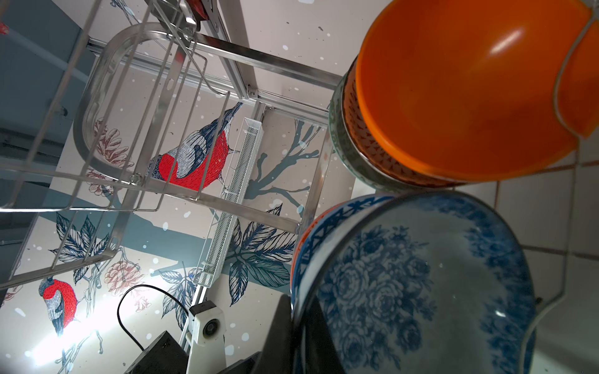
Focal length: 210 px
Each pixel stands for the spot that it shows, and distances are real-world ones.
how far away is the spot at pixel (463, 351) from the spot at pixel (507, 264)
approx. 5.2 centimetres
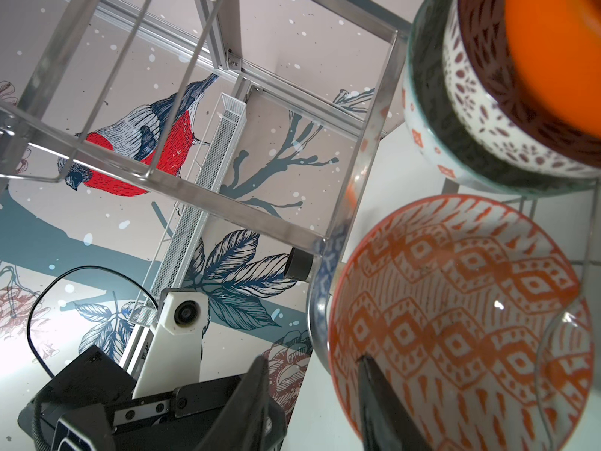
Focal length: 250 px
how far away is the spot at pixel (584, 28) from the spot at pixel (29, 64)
approx. 86.4 centimetres
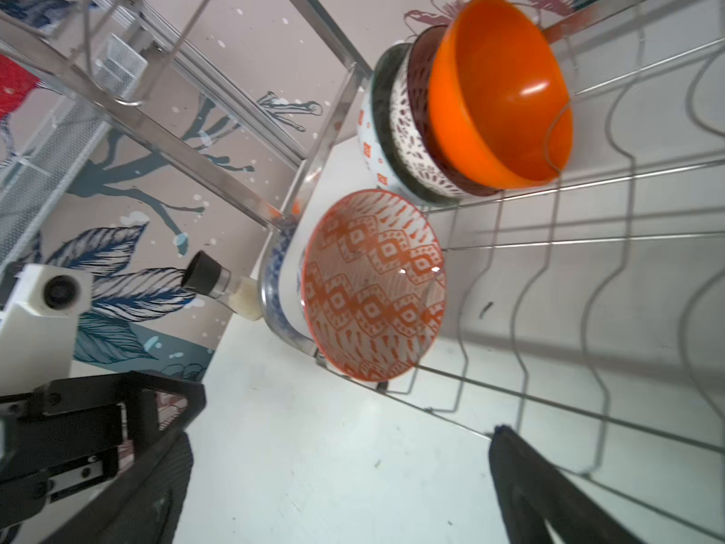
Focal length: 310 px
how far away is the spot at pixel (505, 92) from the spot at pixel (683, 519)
approx. 24.0 centimetres
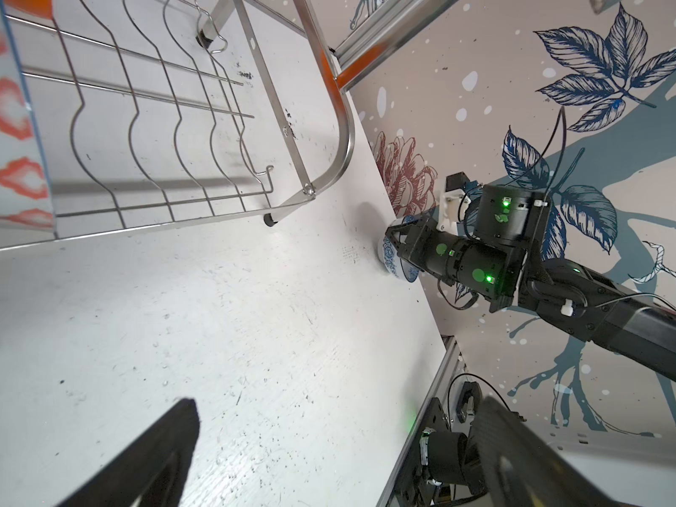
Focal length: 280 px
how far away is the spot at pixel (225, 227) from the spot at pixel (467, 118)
approx. 56.4 centimetres
